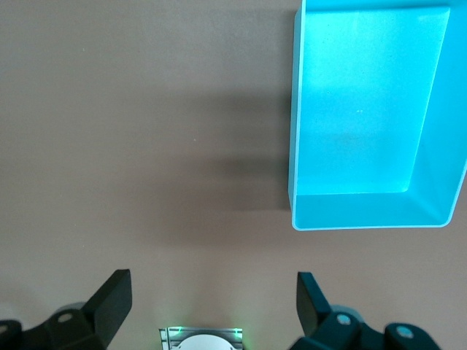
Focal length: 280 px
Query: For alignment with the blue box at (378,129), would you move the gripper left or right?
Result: right
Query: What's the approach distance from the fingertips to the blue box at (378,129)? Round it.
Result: approximately 32 centimeters
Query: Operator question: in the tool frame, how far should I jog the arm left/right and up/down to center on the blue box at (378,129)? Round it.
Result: right 25 centimeters, up 10 centimeters
